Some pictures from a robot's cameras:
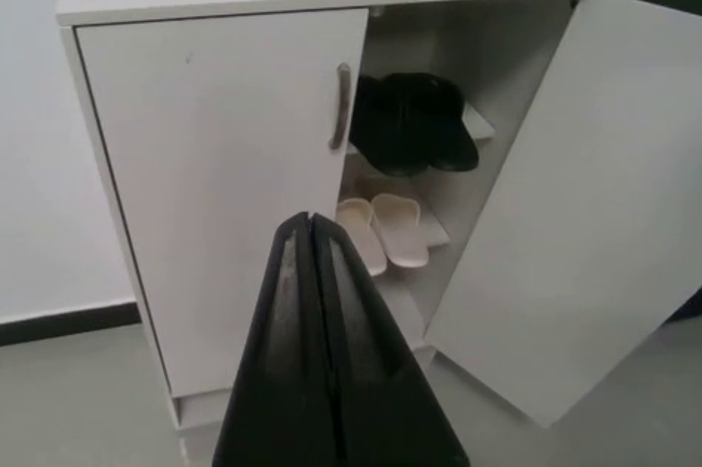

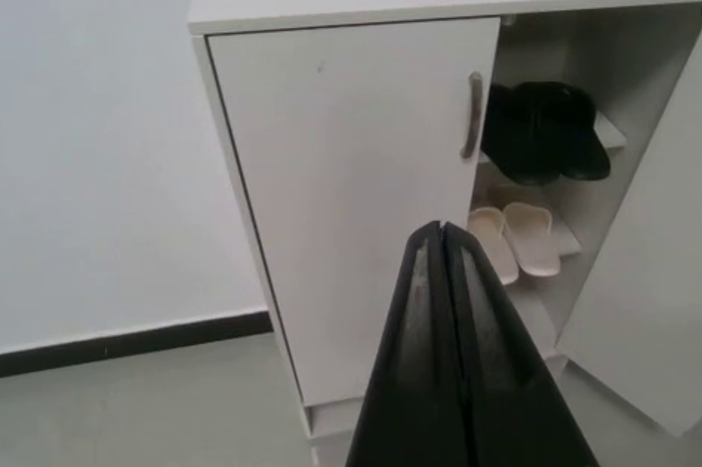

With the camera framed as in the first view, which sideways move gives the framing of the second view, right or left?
Left

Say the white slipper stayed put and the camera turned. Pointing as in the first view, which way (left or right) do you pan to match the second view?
Left

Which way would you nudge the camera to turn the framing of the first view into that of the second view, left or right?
Left

